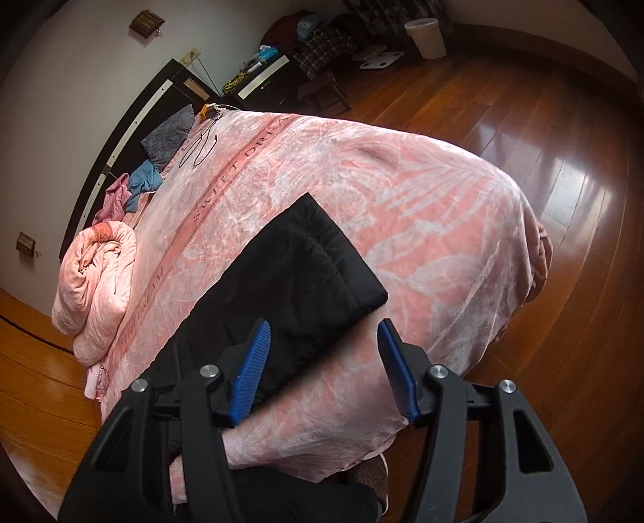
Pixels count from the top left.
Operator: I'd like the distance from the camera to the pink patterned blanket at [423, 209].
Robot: 0.245 meters.
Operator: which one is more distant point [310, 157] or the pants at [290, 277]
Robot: Point [310, 157].
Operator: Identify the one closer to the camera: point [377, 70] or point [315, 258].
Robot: Point [315, 258].
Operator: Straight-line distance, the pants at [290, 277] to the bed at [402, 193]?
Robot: 0.161 meters.
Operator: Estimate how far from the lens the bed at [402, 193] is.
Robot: 0.269 meters.
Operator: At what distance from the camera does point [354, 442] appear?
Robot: 0.283 meters.
